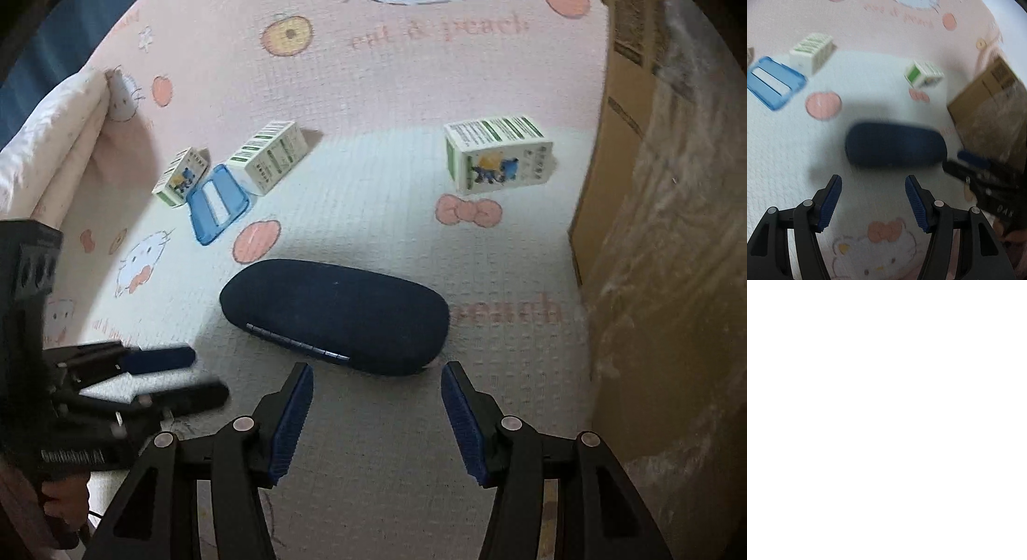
**Question:** what is distance of the spot at column 807, row 54 to the camera
Report lengths in mm. No need to be exact. Return JSON.
**Answer:** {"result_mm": 144}

**Question:** how far away is the spot at column 795, row 100 from the camera in this shot
Report lengths in mm. No need to be exact. Return JSON.
**Answer:** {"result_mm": 158}

**Question:** Of the spot at column 785, row 108 and the spot at column 866, row 256, which one is farther from the camera? Return JSON.
**Answer:** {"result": "spot at column 785, row 108"}

